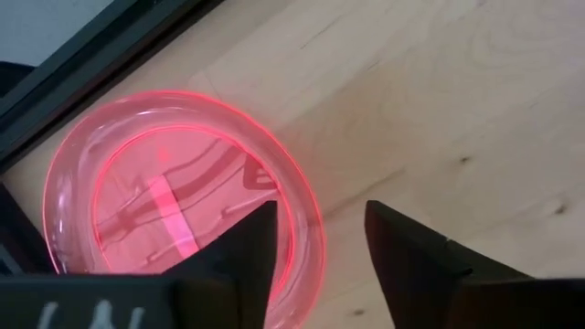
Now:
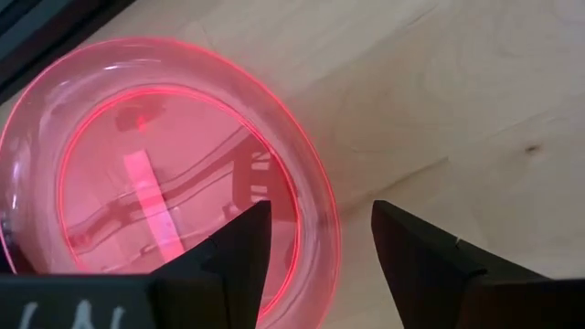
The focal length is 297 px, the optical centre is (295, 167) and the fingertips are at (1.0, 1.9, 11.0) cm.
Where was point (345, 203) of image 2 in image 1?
[326, 208]
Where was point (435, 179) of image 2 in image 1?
[395, 186]
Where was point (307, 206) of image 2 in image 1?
[297, 211]
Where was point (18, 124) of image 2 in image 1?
[62, 164]
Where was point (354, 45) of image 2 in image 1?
[327, 86]
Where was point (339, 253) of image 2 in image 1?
[325, 248]
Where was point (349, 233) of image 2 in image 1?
[331, 232]
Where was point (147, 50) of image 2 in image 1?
[163, 100]
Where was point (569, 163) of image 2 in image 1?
[492, 169]
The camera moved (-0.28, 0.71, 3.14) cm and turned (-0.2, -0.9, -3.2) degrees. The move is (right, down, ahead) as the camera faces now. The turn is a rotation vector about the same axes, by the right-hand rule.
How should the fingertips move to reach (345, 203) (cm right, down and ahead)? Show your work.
In image 1: (326, 208)
Lens distortion: small
With the camera's turn undone = (326, 208) rotated by (0.2, 0.9, 3.2) degrees = (328, 209)
Disparity in x = 328 - 345 = -17 px
Pixels from centre = 328 - 295 = 33 px
Depth = (focal length * move right - pixels from centre * move ahead) / disparity = (297 * (-0.28) - 33 * 3.14) / (-17) = (-83.16 - 103.62) / (-17) = -186.78 / (-17) = 11.0 cm
Right of the camera = (x - centre x) * depth / focal length = (345 - 295) * 11.0 / 297 = 1.9 cm
Down from the camera = (y - centre y) * depth / focal length = (203 - 167) * 11.0 / 297 = 1.3 cm
From the fingertips = (right, down, depth) - fingertips = (1.9, 1.3, 11.0) - (1.0, 1.9, 11.0) = (0.9, -0.6, 0.0) cm
Would the fingertips close on that exact spot? yes
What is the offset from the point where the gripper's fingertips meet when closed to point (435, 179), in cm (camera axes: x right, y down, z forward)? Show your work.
In image 1: (395, 186)
Lens distortion: small
With the camera's turn undone = (395, 186) rotated by (0.2, 0.9, 3.2) degrees = (399, 191)
Disparity in x = 399 - 435 = -36 px
Pixels from centre = 399 - 295 = 104 px
Depth = (focal length * move right - pixels from centre * move ahead) / disparity = (297 * (-0.28) - 104 * 3.14) / (-36) = (-83.16 - 326.56) / (-36) = -409.72 / (-36) = 11.4 cm
Right of the camera = (x - centre x) * depth / focal length = (435 - 295) * 11.4 / 297 = 5.4 cm
Down from the camera = (y - centre y) * depth / focal length = (179 - 167) * 11.4 / 297 = 0.5 cm
From the fingertips = (right, down, depth) - fingertips = (5.4, 0.5, 11.4) - (1.0, 1.9, 11.0) = (4.4, -1.4, 0.4) cm
Would the fingertips close on that exact spot? maybe
